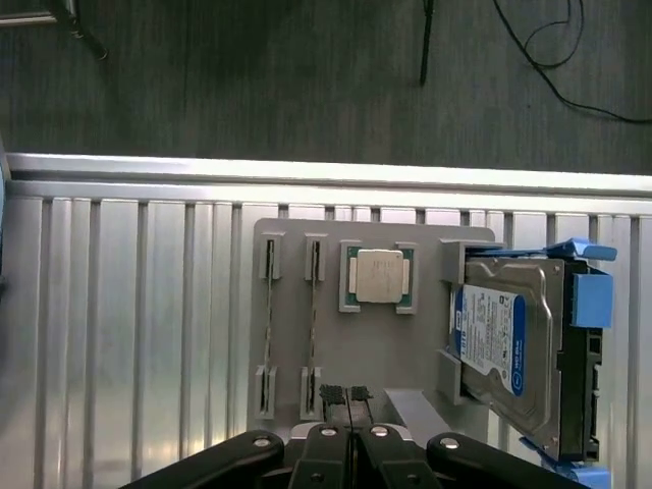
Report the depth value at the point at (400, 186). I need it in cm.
35.7

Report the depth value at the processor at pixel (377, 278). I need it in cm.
32.7

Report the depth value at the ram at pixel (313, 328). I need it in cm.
33.1

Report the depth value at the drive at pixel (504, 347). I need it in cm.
24.6

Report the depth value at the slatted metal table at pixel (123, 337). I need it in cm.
33.8

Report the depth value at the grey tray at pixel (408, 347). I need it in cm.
34.2

